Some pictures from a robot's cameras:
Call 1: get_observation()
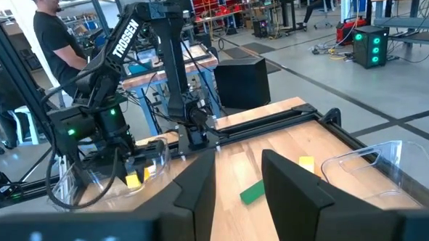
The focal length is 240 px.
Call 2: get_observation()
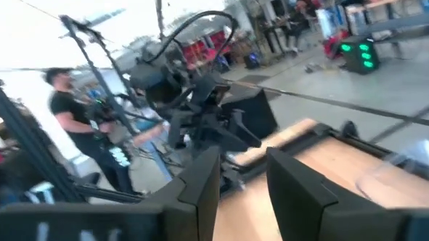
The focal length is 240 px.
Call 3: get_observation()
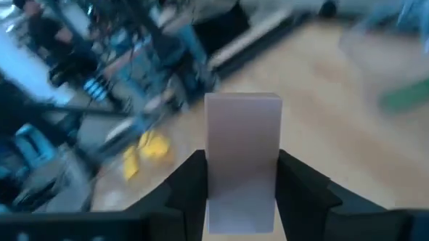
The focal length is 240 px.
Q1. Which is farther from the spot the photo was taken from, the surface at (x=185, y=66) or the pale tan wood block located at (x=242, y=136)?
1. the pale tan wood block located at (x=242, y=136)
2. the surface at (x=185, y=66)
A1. 2

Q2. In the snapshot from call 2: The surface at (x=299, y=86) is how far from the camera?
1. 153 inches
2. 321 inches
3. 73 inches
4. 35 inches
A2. 1

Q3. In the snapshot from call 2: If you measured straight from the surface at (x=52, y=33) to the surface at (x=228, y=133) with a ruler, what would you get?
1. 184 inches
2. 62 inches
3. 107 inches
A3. 1

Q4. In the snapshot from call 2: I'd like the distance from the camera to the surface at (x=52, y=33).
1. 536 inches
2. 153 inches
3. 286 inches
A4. 2

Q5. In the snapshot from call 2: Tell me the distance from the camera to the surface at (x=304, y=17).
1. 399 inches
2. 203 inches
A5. 2

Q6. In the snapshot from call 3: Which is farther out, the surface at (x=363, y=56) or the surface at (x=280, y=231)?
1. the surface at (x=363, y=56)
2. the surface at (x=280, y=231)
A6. 1

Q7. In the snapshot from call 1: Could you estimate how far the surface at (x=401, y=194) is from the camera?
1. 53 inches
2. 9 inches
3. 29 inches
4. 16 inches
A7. 4

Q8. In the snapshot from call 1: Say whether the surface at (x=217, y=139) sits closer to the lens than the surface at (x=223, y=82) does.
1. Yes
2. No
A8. 1

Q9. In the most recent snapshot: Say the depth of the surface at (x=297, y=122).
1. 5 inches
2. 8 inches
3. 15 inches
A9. 3

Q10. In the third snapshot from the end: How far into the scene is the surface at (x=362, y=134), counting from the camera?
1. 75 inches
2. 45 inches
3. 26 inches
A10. 1

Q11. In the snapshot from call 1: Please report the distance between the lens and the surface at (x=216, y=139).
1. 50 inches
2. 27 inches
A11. 2

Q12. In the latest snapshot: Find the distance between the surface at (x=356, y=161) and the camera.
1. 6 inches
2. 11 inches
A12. 2

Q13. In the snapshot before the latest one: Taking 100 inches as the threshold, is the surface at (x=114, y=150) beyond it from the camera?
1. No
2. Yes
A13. 1

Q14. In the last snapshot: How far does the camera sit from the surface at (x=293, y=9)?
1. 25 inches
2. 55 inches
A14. 1

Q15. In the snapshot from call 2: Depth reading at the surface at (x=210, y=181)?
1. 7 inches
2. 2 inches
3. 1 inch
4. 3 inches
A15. 4

